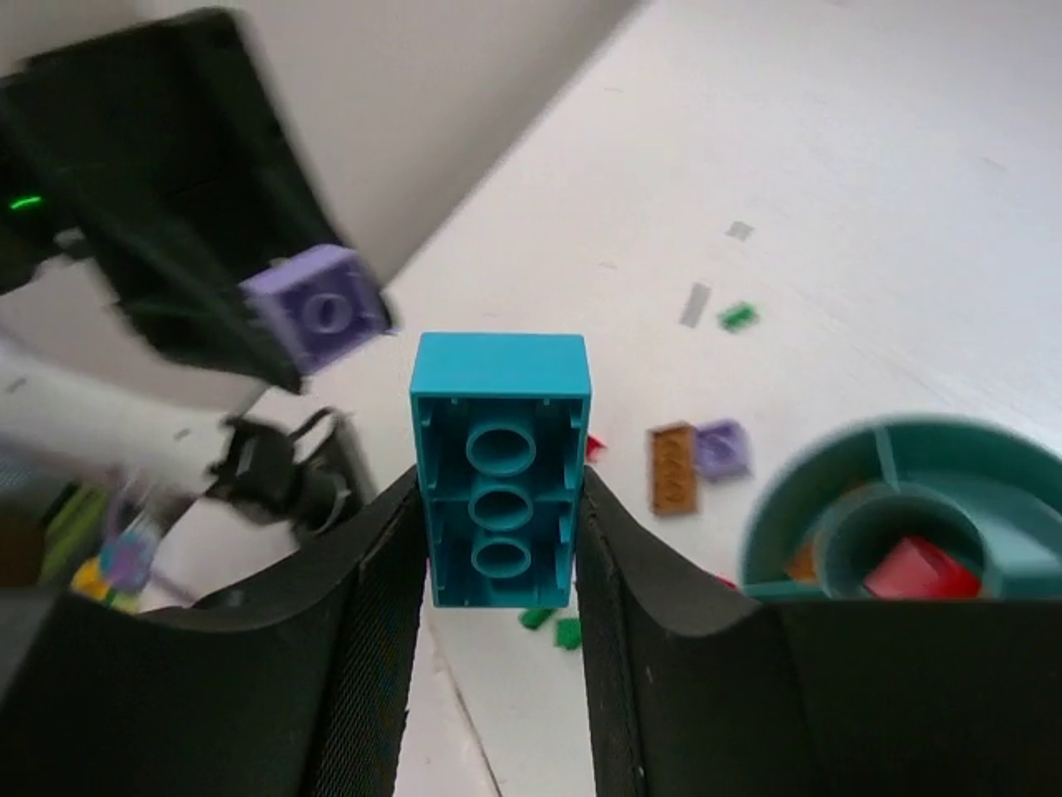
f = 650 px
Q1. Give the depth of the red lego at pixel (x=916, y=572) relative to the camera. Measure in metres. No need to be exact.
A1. 0.28

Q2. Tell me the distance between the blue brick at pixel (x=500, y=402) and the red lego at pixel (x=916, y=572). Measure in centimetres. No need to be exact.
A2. 24

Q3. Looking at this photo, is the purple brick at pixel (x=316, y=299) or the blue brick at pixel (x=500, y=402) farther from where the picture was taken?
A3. purple brick

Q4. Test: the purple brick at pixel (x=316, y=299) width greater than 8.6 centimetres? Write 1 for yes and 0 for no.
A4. 0

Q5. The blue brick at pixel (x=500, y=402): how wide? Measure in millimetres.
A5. 31

